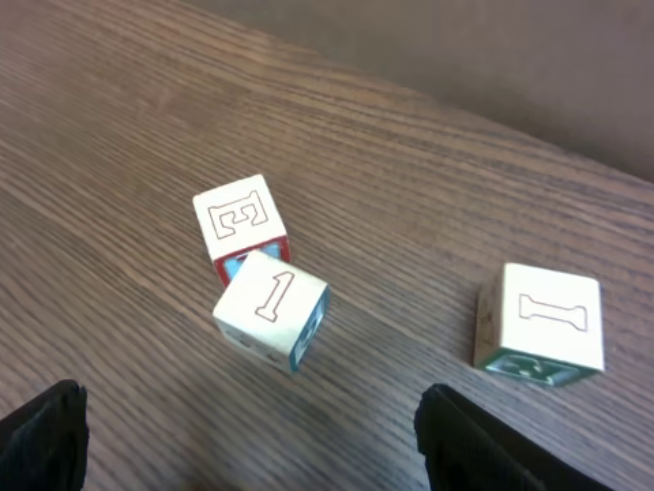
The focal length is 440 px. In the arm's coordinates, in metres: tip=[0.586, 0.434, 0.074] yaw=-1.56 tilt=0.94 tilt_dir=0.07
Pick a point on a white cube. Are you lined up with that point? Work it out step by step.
White cube: pixel (537, 313)
Spot straight below the gripper: (280, 439)
Error right in the image ≈ 0.083 m
Error up in the image ≈ 0.034 m
Image right, in the arm's axes = (cos(yaw), sin(yaw)) = (cos(-1.56), sin(-1.56)) = (0.011, -1.000)
Image up, in the arm's axes = (-sin(yaw), cos(yaw)) = (1.000, 0.011)
Move = error right × image right + error up × image up = 0.083 × (0.011, -1.000) + 0.034 × (1.000, 0.011) = (0.035, -0.083) m
New position = tip + move = (0.586, 0.434) + (0.035, -0.083) = (0.621, 0.351) m
Distance to move = √(0.035² + (-0.083)²) = 0.090 m
Lined up (within 0.02 m)? 0.090 ≥ 0.02, so no
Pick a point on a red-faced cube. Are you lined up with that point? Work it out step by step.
Red-faced cube: pixel (235, 209)
Spot straight below the gripper: (280, 439)
Error right in the image ≈ -0.015 m
Error up in the image ≈ 0.079 m
Image right, in the arm's axes = (cos(yaw), sin(yaw)) = (cos(-1.56), sin(-1.56)) = (0.011, -1.000)
Image up, in the arm's axes = (-sin(yaw), cos(yaw)) = (1.000, 0.011)
Move = error right × image right + error up × image up = -0.015 × (0.011, -1.000) + 0.079 × (1.000, 0.011) = (0.079, 0.016) m
New position = tip + move = (0.586, 0.434) + (0.079, 0.016) = (0.665, 0.450) m
Distance to move = √(0.079² + 0.016²) = 0.081 m
Lined up (within 0.02 m)? 0.081 ≥ 0.02, so no
